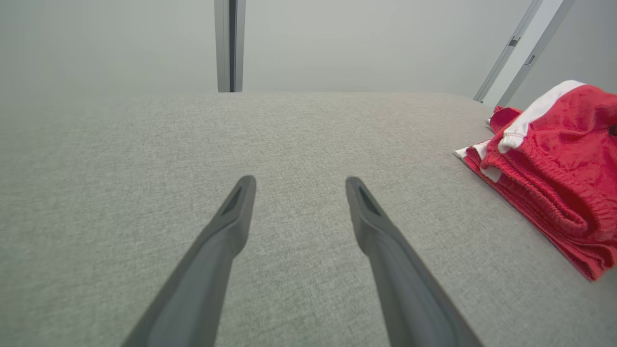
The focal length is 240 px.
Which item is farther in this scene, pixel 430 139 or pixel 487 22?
pixel 487 22

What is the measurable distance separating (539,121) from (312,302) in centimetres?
27.4

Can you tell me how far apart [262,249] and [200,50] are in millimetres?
546

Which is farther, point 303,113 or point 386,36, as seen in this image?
point 386,36

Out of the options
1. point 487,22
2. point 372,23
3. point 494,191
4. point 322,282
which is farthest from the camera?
point 487,22

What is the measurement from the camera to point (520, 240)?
0.188 m

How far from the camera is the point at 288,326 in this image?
11.5 centimetres

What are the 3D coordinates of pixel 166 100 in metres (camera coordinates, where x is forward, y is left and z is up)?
(0.280, 0.169, 0.080)

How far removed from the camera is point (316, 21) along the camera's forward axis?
59.0cm

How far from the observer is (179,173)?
17.9cm

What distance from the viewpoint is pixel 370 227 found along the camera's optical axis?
76 millimetres

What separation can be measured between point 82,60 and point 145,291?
57.5cm

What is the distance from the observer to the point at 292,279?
132 mm

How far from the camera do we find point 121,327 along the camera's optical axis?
10.2 cm

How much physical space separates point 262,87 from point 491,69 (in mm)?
914

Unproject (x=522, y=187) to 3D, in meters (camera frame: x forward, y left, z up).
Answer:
(0.214, -0.201, -0.020)

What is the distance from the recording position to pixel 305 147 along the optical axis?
0.763 ft

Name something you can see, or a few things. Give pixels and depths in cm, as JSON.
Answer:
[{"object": "shorts", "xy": [554, 169], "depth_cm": 19.8}]
